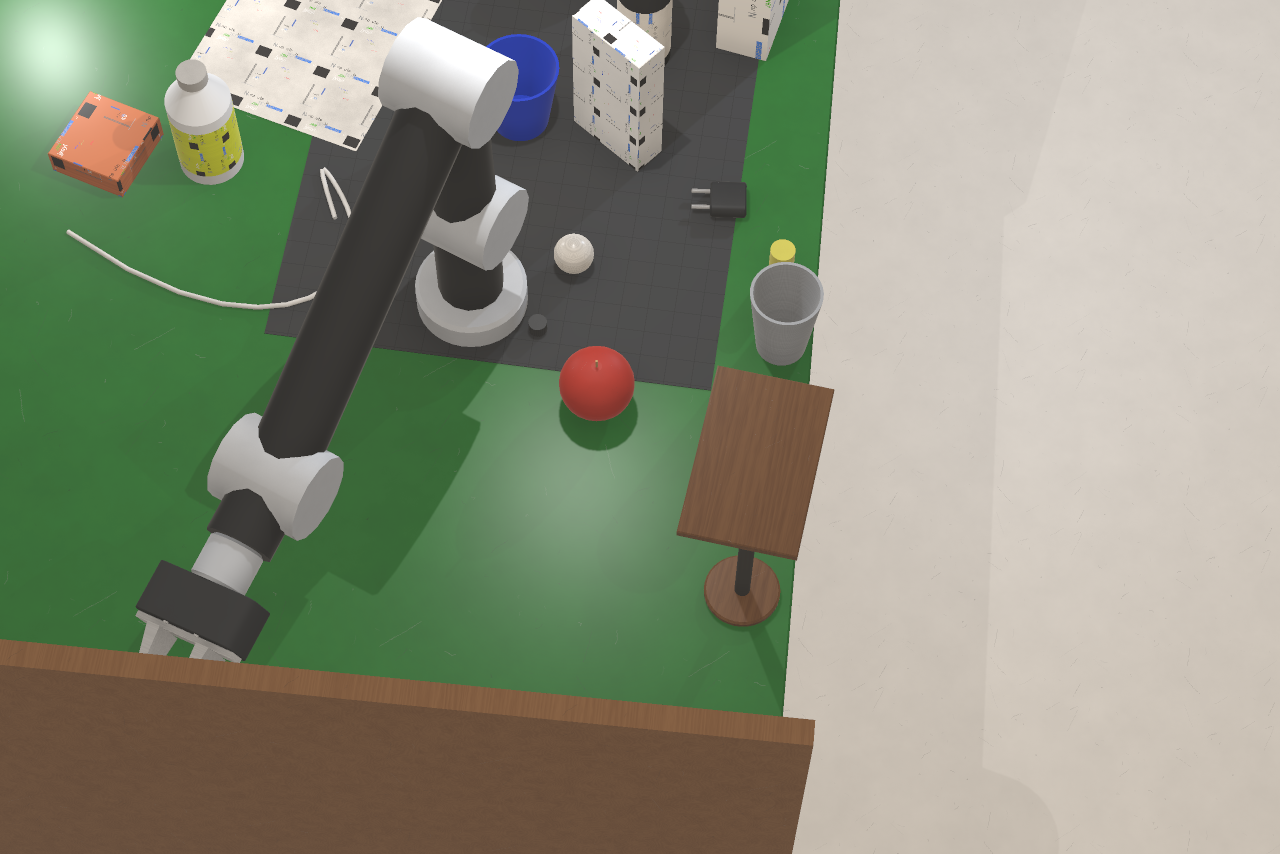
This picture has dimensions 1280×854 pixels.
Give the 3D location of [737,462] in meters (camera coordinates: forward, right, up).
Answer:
(2.111, 0.082, -0.030)

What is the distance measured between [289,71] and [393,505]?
0.521m

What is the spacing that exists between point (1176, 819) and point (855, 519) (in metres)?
0.542

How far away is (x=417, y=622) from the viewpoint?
2333 millimetres

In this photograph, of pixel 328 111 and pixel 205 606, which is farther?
pixel 328 111

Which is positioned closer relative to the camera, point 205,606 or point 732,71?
point 205,606

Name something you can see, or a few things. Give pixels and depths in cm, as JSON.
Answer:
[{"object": "charger", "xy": [725, 199], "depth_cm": 253.7}, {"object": "cap", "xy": [537, 325], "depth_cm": 246.9}]

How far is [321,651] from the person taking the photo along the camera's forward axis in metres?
2.318

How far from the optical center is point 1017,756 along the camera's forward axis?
3.049 metres

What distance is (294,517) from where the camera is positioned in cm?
221.5

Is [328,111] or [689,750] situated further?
[328,111]

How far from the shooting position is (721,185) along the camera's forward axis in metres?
2.545

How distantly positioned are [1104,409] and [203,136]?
1331 mm

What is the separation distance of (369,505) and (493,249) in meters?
0.274

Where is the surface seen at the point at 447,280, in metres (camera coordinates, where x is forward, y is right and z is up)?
(2.415, -0.185, 0.141)

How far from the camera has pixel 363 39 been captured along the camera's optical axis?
264.6 centimetres

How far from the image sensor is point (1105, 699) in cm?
308.5

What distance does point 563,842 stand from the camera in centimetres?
206.3
